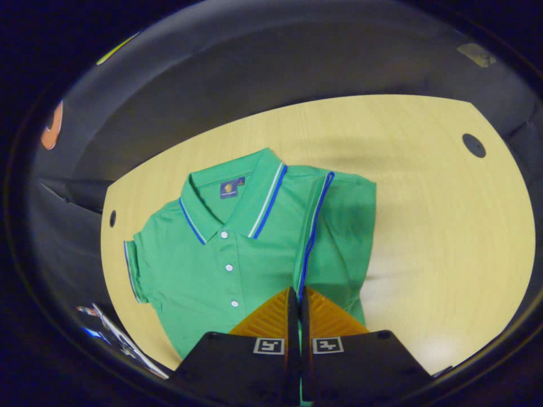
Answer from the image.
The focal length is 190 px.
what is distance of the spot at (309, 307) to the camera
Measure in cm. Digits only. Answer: 10.1
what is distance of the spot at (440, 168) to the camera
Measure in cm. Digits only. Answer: 15.9
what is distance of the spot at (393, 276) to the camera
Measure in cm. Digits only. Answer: 14.8
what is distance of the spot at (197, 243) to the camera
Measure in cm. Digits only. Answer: 24.0
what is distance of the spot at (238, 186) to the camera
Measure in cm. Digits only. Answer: 24.5
